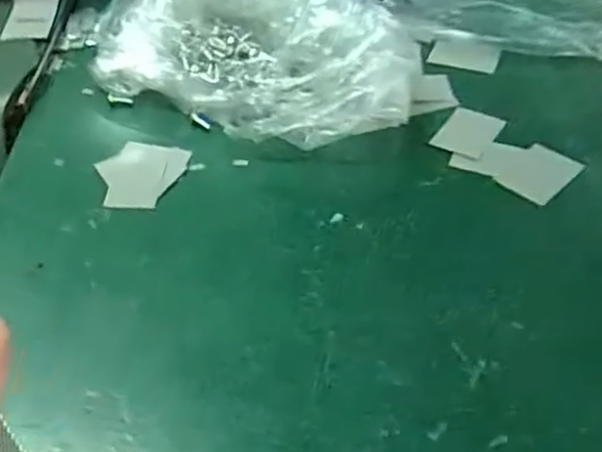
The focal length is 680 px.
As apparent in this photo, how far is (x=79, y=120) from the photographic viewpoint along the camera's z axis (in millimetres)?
320

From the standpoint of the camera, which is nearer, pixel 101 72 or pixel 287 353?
pixel 287 353

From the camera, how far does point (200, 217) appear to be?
27.4cm

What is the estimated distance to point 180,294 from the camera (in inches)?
9.66

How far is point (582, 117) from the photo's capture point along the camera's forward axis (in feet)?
1.030

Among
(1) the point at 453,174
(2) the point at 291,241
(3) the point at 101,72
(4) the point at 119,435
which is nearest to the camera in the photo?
(4) the point at 119,435

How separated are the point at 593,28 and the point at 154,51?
209mm

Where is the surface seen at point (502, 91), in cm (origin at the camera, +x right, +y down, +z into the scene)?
(9.2, -6.2, 33.2)

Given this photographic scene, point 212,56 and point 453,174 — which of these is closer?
point 453,174

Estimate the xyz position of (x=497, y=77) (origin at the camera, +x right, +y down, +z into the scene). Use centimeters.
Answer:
(9.1, -7.0, 33.9)

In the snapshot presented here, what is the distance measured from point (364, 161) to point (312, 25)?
68 mm

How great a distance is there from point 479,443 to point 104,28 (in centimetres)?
27.2

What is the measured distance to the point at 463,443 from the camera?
20.6 centimetres

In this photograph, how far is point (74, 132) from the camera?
1.024ft

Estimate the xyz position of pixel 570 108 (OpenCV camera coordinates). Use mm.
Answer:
(117, -51, 318)

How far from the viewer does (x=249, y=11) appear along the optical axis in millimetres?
341

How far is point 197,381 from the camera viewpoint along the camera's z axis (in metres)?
0.221

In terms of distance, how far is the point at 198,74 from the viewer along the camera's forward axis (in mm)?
321

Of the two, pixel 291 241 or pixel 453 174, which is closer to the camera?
pixel 291 241

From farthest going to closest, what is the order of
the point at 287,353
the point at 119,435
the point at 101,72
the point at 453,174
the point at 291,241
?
1. the point at 101,72
2. the point at 453,174
3. the point at 291,241
4. the point at 287,353
5. the point at 119,435

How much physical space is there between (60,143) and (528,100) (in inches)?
8.38

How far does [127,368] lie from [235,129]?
4.98 inches

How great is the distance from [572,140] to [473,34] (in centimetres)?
8.5
